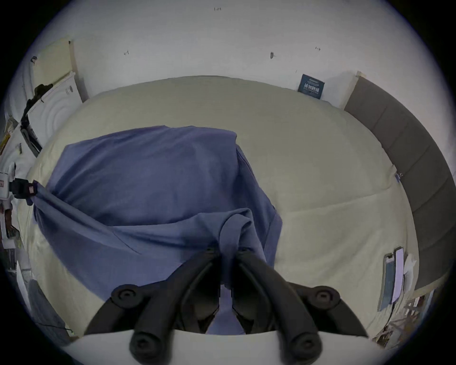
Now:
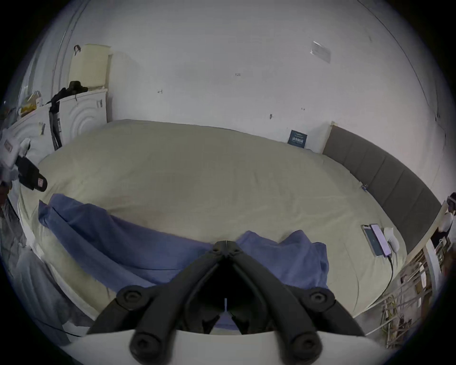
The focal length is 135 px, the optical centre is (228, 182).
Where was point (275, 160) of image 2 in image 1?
[268, 118]
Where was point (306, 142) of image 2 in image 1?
[323, 93]
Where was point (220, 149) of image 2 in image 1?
[176, 111]
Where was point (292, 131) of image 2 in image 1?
[304, 76]
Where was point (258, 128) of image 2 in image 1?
[256, 72]
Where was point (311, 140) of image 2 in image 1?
[329, 91]
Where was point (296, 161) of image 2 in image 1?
[307, 120]
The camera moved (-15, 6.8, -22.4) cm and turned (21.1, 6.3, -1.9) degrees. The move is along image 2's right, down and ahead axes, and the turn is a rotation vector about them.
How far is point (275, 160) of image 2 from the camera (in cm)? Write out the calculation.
Same point in image 1: (268, 118)
Lens distortion: too large to triangulate
Depth ~ 61.7 cm
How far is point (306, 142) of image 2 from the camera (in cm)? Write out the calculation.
Same point in image 1: (323, 93)
Lens distortion: too large to triangulate
Depth ~ 109.4 cm
